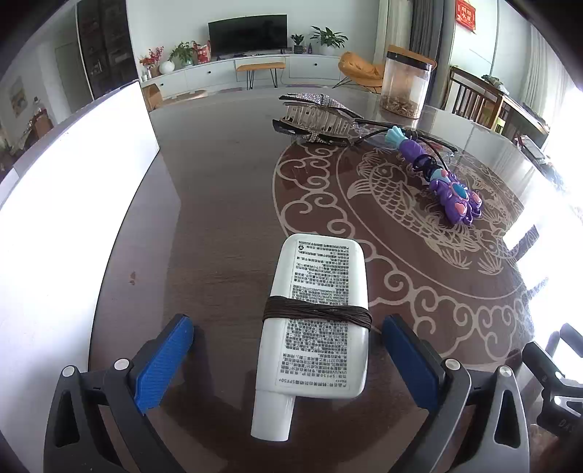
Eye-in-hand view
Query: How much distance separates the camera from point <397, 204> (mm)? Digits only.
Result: 172
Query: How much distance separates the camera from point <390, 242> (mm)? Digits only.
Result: 149
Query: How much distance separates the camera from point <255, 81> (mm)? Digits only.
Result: 1991
